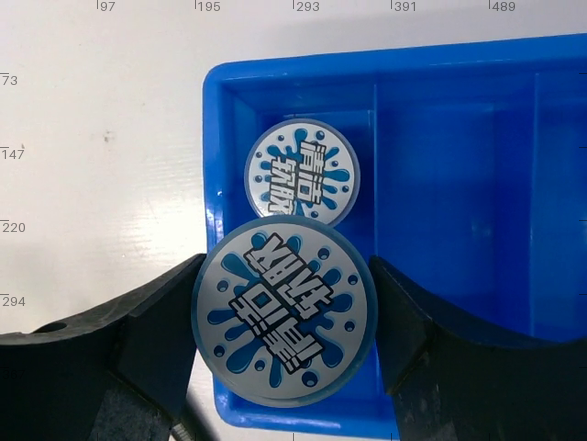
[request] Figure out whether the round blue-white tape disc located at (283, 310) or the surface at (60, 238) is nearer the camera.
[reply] the round blue-white tape disc located at (283, 310)
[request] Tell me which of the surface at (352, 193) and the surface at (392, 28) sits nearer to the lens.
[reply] the surface at (352, 193)
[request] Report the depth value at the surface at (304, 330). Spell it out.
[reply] one hundred fifteen millimetres
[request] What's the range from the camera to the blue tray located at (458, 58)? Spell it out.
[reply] one hundred sixty-eight millimetres
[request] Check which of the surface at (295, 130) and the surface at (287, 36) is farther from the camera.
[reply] the surface at (287, 36)
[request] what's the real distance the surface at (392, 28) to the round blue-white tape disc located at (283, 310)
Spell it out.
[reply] two hundred twenty-three millimetres
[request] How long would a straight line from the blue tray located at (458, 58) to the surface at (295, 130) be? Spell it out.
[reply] eighty-five millimetres
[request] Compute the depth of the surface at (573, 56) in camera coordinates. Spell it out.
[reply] one hundred sixty millimetres
